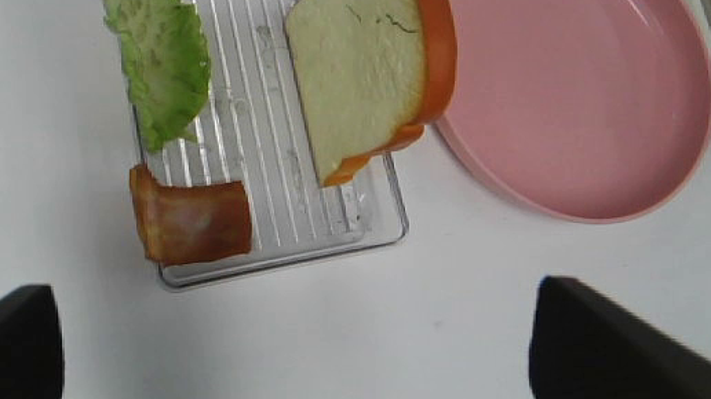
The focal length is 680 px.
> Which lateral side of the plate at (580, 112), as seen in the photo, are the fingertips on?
Left.
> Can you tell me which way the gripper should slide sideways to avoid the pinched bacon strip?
Right.
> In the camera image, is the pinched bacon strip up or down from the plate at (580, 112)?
Down.
